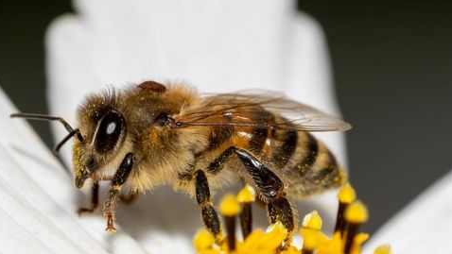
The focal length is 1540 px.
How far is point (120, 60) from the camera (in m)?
0.08
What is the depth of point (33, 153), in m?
0.07
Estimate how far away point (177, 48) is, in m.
0.08
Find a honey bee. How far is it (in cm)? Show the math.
Pixel: (199, 146)
Endpoints: (11, 115), (332, 155)
Apparent span = sqrt((332 - 11)^2 + (155 - 115)^2) = 323 px
True span: about 1.4 cm
Depth = focal length * true span / apparent span = 1540 * 1.4 / 323 = 6.7 cm
